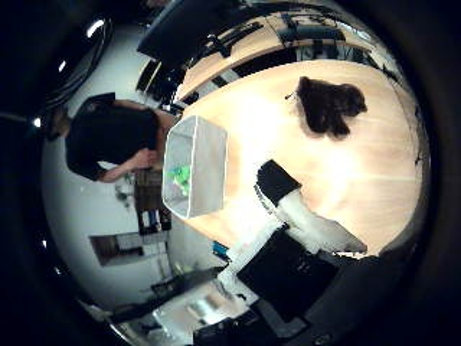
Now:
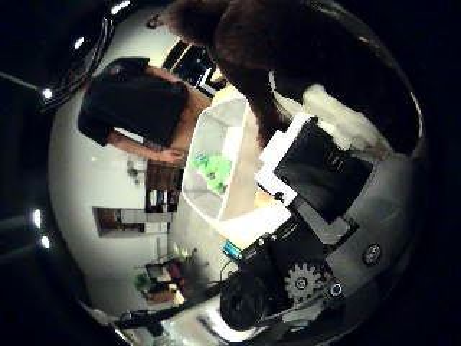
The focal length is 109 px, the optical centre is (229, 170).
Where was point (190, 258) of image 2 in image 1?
[193, 272]
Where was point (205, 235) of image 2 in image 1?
[202, 247]
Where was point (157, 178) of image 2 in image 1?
[146, 198]
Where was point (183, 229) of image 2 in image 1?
[181, 246]
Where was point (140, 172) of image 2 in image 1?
[128, 195]
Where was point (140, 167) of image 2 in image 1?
[128, 191]
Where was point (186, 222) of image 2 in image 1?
[182, 238]
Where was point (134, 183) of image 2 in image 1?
[125, 207]
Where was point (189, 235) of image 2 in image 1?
[188, 250]
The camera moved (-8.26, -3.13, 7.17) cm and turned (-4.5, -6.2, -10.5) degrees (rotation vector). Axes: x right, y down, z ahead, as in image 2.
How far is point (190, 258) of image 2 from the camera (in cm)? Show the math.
Match in image 1: (193, 272)
Lens distortion: too large to triangulate
Depth by eye: about 191.8 cm
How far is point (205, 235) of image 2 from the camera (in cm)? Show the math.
Match in image 1: (202, 247)
Lens distortion: too large to triangulate
Depth by eye: about 171.5 cm
